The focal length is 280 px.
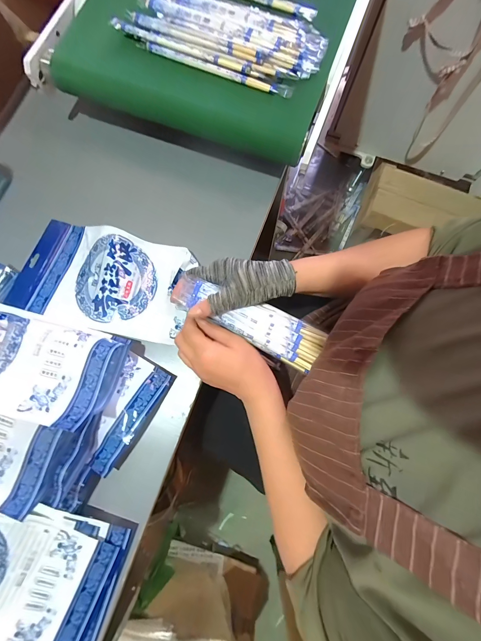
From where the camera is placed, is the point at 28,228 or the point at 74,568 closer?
the point at 74,568

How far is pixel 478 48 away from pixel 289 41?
22.41 inches

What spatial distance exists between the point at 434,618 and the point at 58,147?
0.675 meters

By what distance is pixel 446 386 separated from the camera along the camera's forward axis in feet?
0.610

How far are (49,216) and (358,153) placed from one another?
0.917 m

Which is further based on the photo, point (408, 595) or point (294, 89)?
point (294, 89)

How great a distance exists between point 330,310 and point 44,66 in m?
0.567

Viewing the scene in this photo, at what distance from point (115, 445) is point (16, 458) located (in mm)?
99

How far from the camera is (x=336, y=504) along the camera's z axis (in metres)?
0.211

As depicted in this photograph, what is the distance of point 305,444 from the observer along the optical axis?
24.8 cm

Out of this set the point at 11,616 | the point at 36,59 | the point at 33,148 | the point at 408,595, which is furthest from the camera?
the point at 33,148

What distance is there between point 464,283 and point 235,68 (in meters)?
0.387

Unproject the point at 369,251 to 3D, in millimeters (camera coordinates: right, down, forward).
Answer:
(169, -91, 360)

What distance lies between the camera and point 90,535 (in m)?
0.342

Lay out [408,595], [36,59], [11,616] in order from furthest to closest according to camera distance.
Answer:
[36,59] → [11,616] → [408,595]

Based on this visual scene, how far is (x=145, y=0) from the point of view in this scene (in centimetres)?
36.3

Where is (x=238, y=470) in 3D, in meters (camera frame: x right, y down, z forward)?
(-0.004, 0.266, 0.496)

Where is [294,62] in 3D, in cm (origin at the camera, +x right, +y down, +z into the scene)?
(7.2, -34.2, 36.0)

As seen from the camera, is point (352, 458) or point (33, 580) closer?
point (352, 458)

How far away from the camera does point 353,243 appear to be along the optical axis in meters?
0.989

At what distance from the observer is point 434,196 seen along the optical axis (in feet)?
2.787

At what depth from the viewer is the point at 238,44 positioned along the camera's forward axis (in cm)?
35.5

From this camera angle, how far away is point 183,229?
1.823 ft
